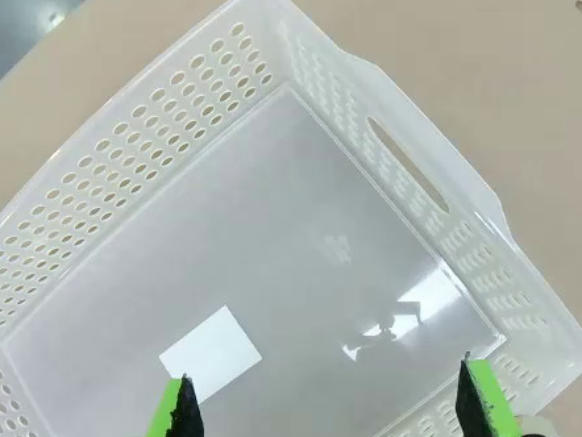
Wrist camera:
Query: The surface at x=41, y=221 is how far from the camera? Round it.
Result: Roughly 23 centimeters
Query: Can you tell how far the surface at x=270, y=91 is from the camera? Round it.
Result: Roughly 27 centimeters
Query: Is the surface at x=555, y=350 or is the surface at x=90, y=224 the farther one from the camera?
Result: The surface at x=90, y=224
